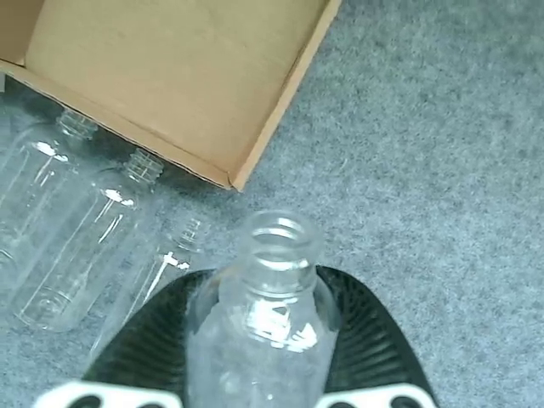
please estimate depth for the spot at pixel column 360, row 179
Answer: Around 9.6 inches.
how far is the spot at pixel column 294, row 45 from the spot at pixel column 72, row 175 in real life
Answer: Around 6.1 inches.
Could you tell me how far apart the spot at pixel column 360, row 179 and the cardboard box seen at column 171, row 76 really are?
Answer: Around 5.2 inches.
